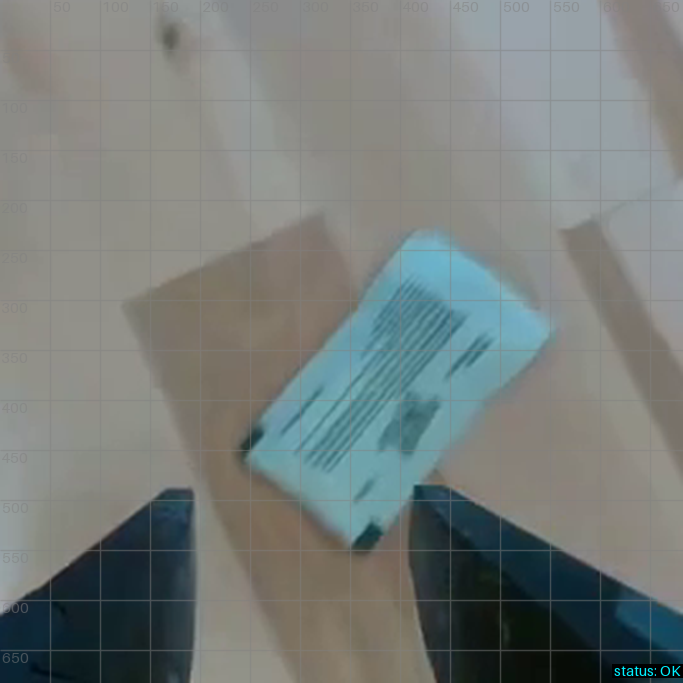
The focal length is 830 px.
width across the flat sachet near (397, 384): 33 mm
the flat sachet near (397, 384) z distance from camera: 170 mm
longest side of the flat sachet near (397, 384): 63 mm
